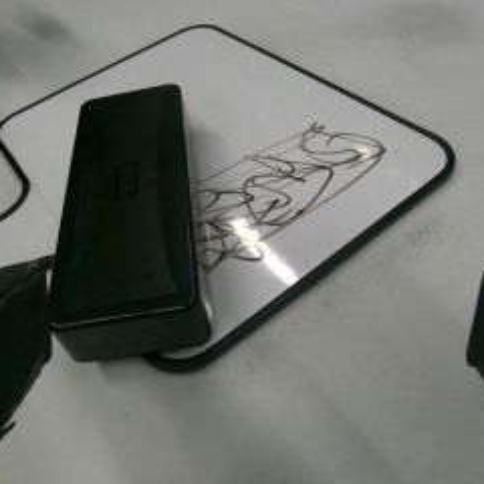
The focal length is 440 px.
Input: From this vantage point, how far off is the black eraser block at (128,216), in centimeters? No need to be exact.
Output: 16 cm
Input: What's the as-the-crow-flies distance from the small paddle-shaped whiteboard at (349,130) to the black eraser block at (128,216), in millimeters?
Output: 120 mm
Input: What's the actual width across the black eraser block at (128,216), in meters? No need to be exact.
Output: 0.05 m
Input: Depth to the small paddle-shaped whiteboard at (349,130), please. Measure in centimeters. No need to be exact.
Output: 21 cm
